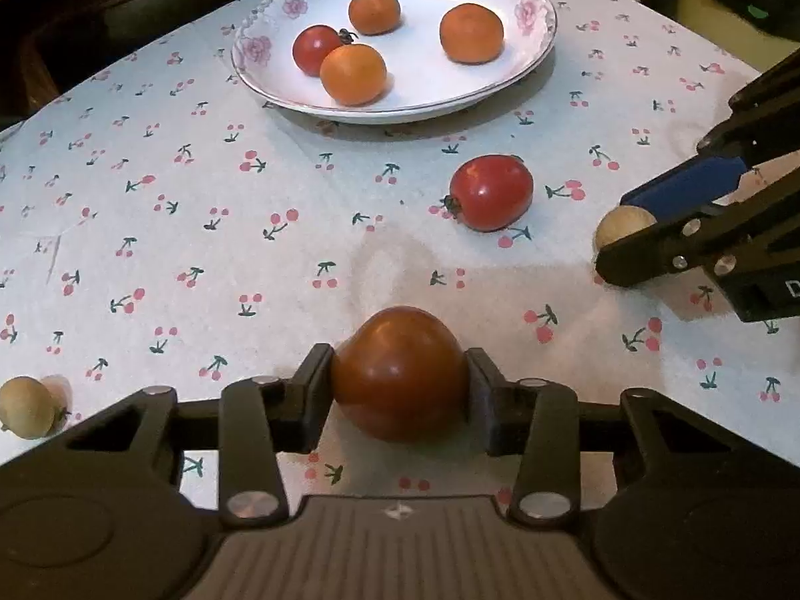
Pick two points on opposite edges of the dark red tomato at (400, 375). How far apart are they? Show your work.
Physical span ~ 3.9 cm
Opposite edges: (400, 306), (400, 442)
Apparent span = 442 - 306 = 136 px
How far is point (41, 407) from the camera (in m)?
0.152
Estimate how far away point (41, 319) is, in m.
0.194
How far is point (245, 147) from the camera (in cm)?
24.6
